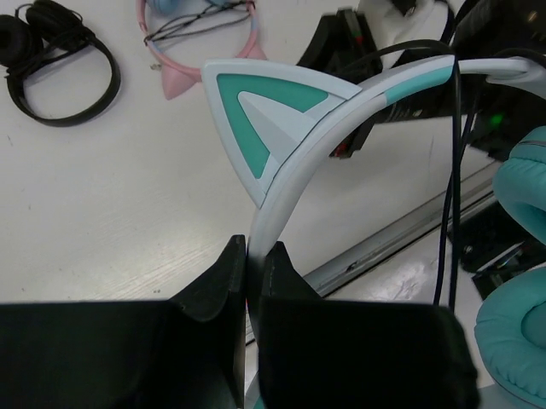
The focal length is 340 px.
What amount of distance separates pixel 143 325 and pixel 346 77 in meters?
0.207

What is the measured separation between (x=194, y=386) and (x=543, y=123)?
29.3cm

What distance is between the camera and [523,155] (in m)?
0.138

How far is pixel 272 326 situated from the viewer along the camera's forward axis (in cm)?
3.3

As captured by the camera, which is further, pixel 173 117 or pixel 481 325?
pixel 173 117

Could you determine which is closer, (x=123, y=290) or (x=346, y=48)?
(x=346, y=48)

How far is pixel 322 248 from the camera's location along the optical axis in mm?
497

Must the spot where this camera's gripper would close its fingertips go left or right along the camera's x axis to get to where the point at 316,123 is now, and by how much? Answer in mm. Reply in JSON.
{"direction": "right", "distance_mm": 20}

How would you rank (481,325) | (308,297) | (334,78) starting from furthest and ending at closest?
(481,325)
(334,78)
(308,297)

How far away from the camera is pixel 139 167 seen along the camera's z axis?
0.485 m

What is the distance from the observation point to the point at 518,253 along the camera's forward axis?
0.524 meters

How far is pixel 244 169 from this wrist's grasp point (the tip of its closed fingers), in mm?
45

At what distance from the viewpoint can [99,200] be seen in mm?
471

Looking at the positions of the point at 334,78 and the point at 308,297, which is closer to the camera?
the point at 308,297

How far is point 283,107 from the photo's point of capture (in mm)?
110

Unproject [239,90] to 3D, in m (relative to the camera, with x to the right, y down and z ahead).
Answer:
(-0.011, -0.038, 0.109)

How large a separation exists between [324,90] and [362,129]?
15.7 cm

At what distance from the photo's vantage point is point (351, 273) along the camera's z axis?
19.67 inches

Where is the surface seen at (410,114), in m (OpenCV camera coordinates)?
(0.107, -0.073, 0.260)

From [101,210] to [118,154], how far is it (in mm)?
83

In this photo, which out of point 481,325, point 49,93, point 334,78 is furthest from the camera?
point 49,93

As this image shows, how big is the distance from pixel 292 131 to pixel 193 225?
39.2 cm

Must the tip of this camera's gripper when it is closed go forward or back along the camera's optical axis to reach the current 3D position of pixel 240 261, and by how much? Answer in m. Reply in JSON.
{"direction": "back", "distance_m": 0.039}

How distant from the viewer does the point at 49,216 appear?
459mm

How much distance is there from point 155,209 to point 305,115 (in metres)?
0.410

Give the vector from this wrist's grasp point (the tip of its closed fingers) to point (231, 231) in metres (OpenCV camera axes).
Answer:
(-0.054, 0.018, 0.336)

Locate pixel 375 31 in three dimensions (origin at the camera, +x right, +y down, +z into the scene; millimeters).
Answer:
(66, -114, 215)
